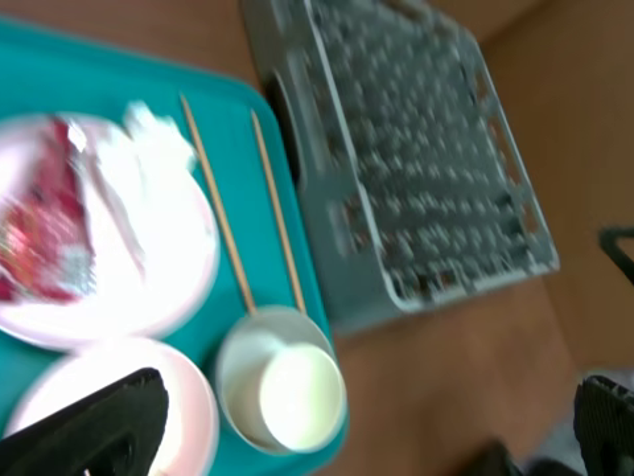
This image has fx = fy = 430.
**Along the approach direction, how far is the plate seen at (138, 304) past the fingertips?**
21.2 cm

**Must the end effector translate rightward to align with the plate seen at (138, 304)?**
No

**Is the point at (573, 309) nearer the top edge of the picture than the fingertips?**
Yes

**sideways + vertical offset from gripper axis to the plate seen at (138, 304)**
Left by 18.7 cm and down by 12.5 cm

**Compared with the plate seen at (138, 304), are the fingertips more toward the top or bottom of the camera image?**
Bottom

